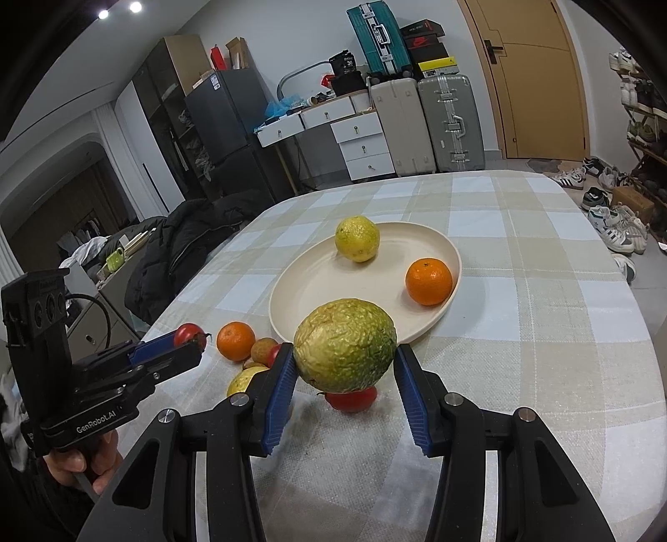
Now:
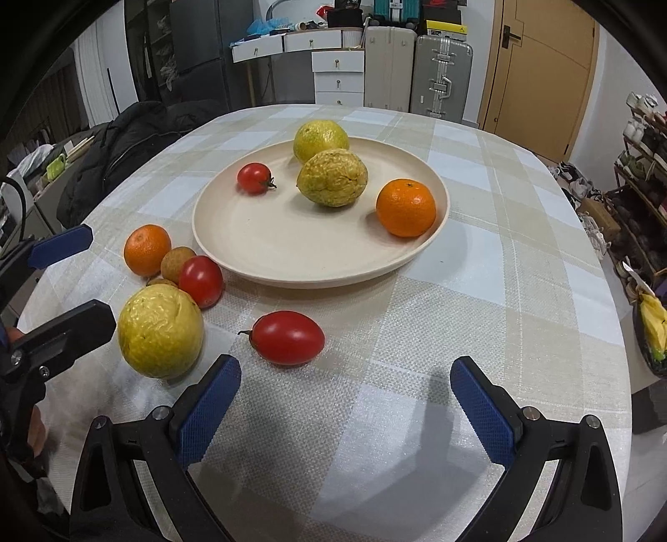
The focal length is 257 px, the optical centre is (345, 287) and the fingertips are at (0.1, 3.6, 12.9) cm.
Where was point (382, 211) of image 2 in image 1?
[410, 288]
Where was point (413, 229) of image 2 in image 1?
[435, 298]
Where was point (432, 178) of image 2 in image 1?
[447, 247]
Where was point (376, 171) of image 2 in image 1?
[405, 248]
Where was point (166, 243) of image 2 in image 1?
[251, 335]
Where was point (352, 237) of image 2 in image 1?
[391, 312]
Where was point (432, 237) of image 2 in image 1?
[450, 300]
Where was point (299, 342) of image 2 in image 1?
[358, 395]
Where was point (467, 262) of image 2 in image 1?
[486, 311]
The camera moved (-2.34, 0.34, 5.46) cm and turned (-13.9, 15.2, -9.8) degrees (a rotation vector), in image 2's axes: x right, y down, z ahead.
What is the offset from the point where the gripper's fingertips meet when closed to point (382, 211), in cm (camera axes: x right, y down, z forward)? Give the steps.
Same point in image 1: (410, 288)
Lens distortion: small
Without the rotation = (410, 288) rotated by (13.9, -15.2, 9.8) degrees = (345, 231)
Disparity in x = 345 - 382 = -37 px
Pixels from centre = 345 - 345 = 0 px
Depth = (focal length × move right - pixels from centre × move ahead) / disparity = (257 × (-2.34) - 0 × 5.46) / (-37) = (-601.38 - 0) / (-37) = -601.38 / (-37) = 16.3 cm
Right of the camera ≈ 2.5 cm
Down from the camera ≈ -5.0 cm
Offset = (right, down, depth) - fingertips = (2.5, -5.0, 16.3) - (0.1, 3.6, 12.9) = (2.4, -8.6, 3.4) cm
Between the fingers? no
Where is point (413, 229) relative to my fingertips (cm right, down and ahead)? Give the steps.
Same point in image 1: (435, 298)
Lens distortion: small
Without the rotation = (435, 298) rotated by (13.9, -15.2, 9.8) degrees = (366, 245)
Disparity in x = 366 - 413 = -47 px
Pixels from centre = 366 - 345 = 21 px
Depth = (focal length × move right - pixels from centre × move ahead) / disparity = (257 × (-2.34) - 21 × 5.46) / (-47) = (-601.38 - 114.66) / (-47) = -716.04 / (-47) = 15.2 cm
Right of the camera ≈ 4.2 cm
Down from the camera ≈ -3.6 cm
Offset = (right, down, depth) - fingertips = (4.2, -3.6, 15.2) - (0.1, 3.6, 12.9) = (4.1, -7.2, 2.3) cm
Between the fingers? no
